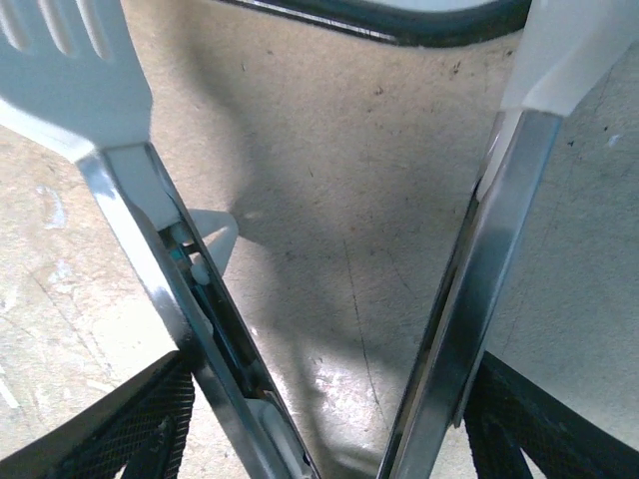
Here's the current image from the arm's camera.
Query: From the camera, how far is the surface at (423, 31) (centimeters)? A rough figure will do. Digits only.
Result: 10
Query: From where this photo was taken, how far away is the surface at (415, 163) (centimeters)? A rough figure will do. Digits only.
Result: 11
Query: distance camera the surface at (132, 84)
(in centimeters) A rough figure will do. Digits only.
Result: 8
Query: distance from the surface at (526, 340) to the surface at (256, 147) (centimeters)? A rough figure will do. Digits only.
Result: 10
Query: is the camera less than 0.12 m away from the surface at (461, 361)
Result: yes
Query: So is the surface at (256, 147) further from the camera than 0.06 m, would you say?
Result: yes
